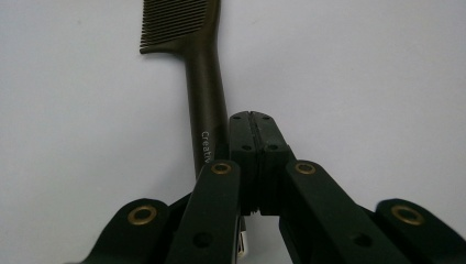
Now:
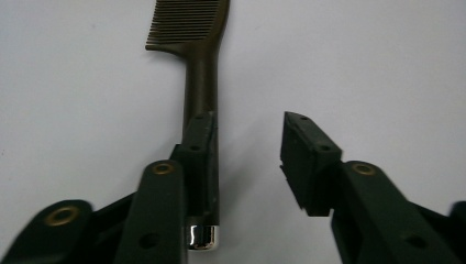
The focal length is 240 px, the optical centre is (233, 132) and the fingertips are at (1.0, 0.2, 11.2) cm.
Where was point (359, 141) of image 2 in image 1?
[366, 146]
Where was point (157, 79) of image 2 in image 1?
[156, 80]
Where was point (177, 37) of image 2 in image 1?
[170, 35]
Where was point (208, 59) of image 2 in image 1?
[207, 53]
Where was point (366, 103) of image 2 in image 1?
[374, 104]
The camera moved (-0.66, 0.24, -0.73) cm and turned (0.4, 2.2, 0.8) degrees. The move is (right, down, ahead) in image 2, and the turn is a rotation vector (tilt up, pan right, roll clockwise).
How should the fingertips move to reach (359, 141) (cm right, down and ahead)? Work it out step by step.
Match in image 1: (366, 146)
Lens distortion: small
With the camera's turn undone = (366, 146) rotated by (-0.4, -2.2, -0.8) degrees = (354, 146)
Shift in x = 354 − 359 = -5 px, too small to triangulate
Depth ≈ 14.2 cm
Right of the camera = (x − centre x) × depth ÷ focal length = (359 − 233) × 14.2 ÷ 240 = 7.5 cm
Down from the camera = (y − centre y) × depth ÷ focal length = (141 − 132) × 14.2 ÷ 240 = 0.5 cm
From the fingertips = (right, down, depth) − fingertips = (7.5, 0.5, 14.2) − (1.0, 0.2, 11.2) = (6.5, 0.3, 3.0) cm
Would the fingertips close on that exact spot? no
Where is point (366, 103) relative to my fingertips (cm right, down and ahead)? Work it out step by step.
Match in image 1: (374, 104)
Lens distortion: small
With the camera's turn undone = (374, 104) rotated by (-0.4, -2.2, -0.8) degrees = (361, 104)
Shift in x = 361 − 366 = -5 px, too small to triangulate
Depth ≈ 15.1 cm
Right of the camera = (x − centre x) × depth ÷ focal length = (366 − 233) × 15.1 ÷ 240 = 8.4 cm
Down from the camera = (y − centre y) × depth ÷ focal length = (103 − 132) × 15.1 ÷ 240 = -1.8 cm
From the fingertips = (right, down, depth) − fingertips = (8.4, -1.8, 15.1) − (1.0, 0.2, 11.2) = (7.4, -2.0, 3.9) cm
Would the fingertips close on that exact spot? no
